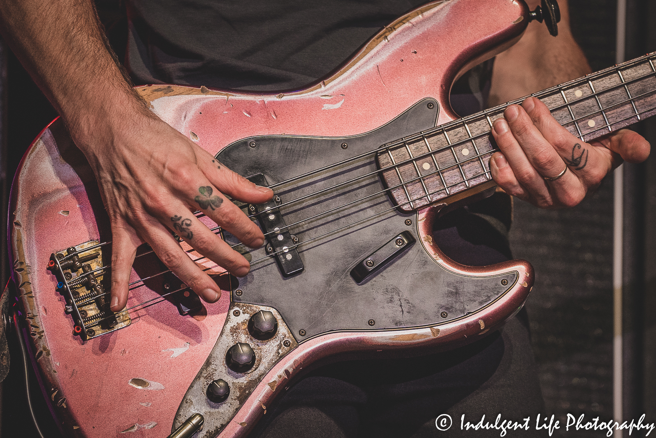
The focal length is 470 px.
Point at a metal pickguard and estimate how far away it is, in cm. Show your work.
Location: (351, 244)
Edge pixels: (251, 138), (432, 325)
Apparent size = √((432 − 251)² + (325 − 138)²) = 260 px
True size ≈ 24.0 cm
Depth = focal length × true size ÷ apparent size = 470 × 24.0 ÷ 260 = 43.4 cm
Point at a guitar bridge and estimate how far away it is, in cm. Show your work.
Location: (85, 290)
Edge pixels: (69, 248), (102, 333)
Apparent size = √((102 − 69)² + (333 − 248)²) = 91 px
True size ≈ 7.6 cm
Depth = focal length × true size ÷ apparent size = 470 × 7.6 ÷ 91 = 39.3 cm
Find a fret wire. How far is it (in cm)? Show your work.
Location: (418, 173)
Edge pixels: (406, 143), (429, 202)
Apparent size = √((429 − 406)² + (202 − 143)²) = 63 px
True size ≈ 6.1 cm
Depth = focal length × true size ÷ apparent size = 470 × 6.1 ÷ 63 = 45.5 cm
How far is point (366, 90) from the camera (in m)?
0.460
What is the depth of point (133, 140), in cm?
37.3
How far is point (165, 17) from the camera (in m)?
0.477
